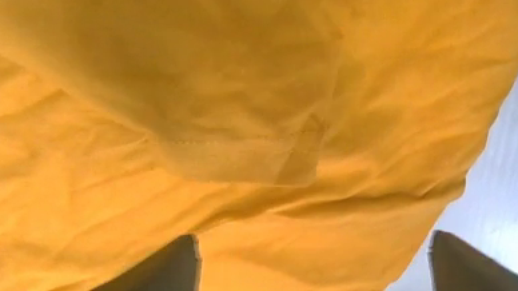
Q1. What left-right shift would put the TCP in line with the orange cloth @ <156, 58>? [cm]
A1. left 5.2 cm

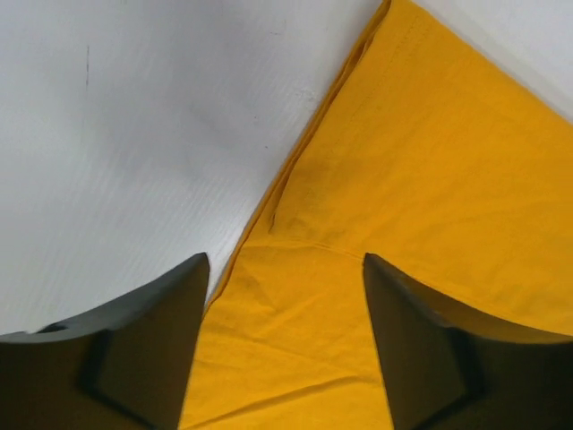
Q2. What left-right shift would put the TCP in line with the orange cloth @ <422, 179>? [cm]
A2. right 7.5 cm

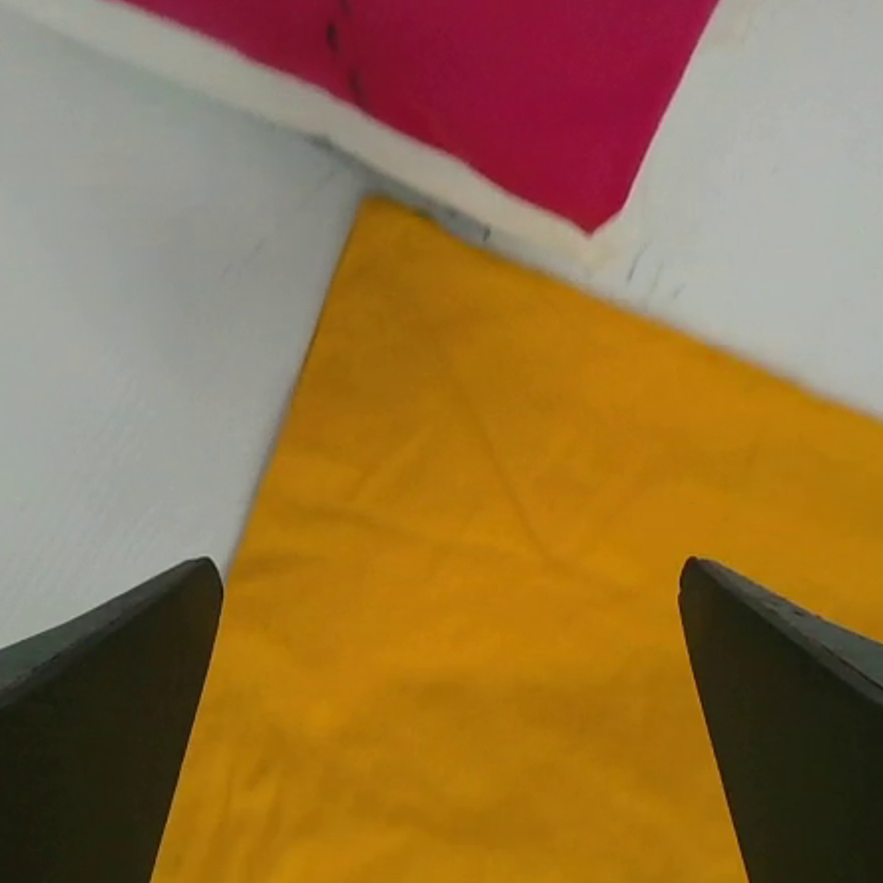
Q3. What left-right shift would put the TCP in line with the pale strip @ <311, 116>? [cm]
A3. left 4.4 cm

